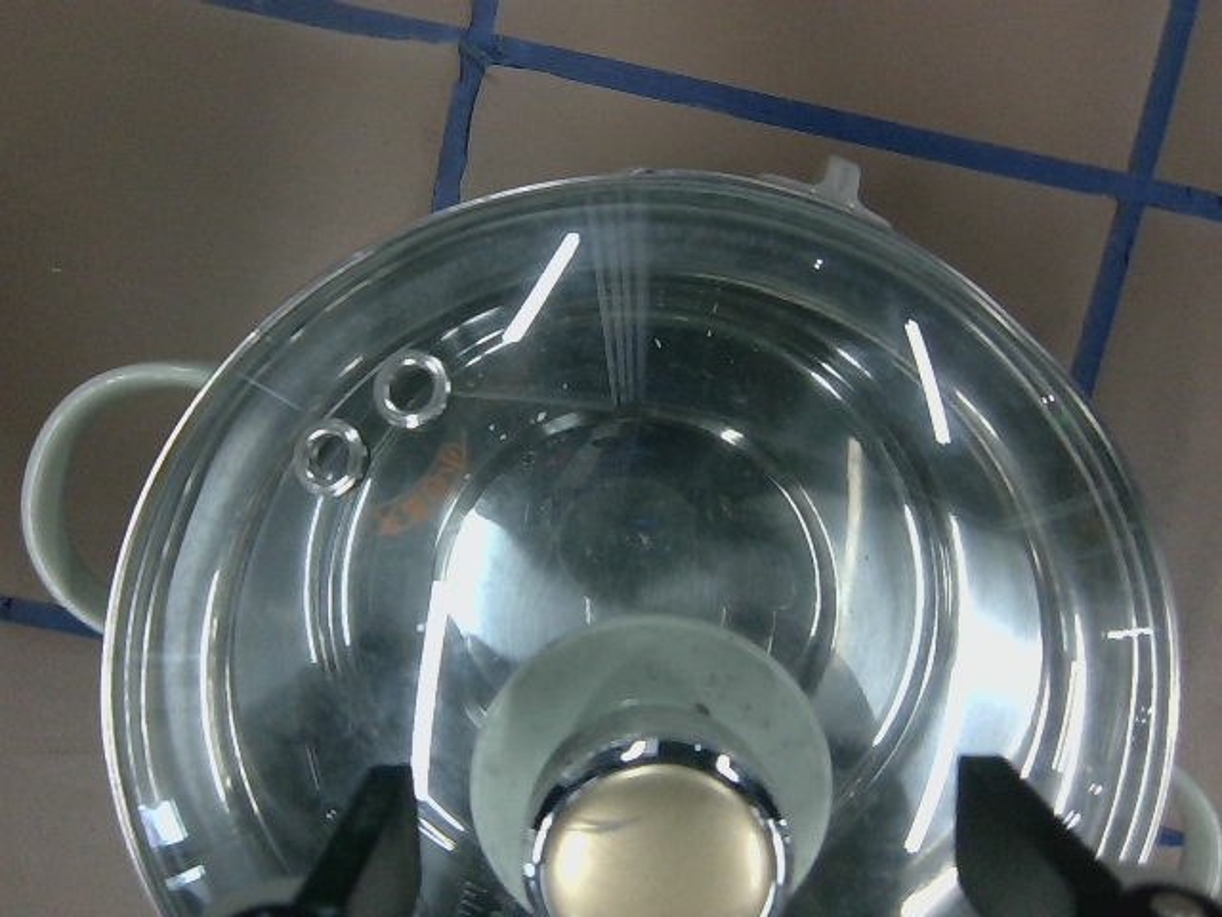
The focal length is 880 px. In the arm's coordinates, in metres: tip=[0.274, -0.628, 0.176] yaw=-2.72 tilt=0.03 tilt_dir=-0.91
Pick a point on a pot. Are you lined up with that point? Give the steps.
Pot: pixel (638, 491)
Spot straight below the gripper: (682, 784)
Offset right in the image ≈ -0.006 m
Offset up in the image ≈ 0.045 m
Image right, in the arm's axes = (cos(yaw), sin(yaw)) = (cos(-2.72), sin(-2.72)) = (-0.912, -0.409)
Image up, in the arm's axes = (-sin(yaw), cos(yaw)) = (0.409, -0.912)
Move = offset right * image right + offset up * image up = -0.006 * (-0.912, -0.409) + 0.045 * (0.409, -0.912) = (0.024, -0.039) m
New position = tip + move = (0.274, -0.628) + (0.024, -0.039) = (0.298, -0.667) m
Length of the move = sqrt(0.024^2 + (-0.039)^2) = 0.046 m
Lined up (within 0.02 m)? 0.046 >= 0.02, so no
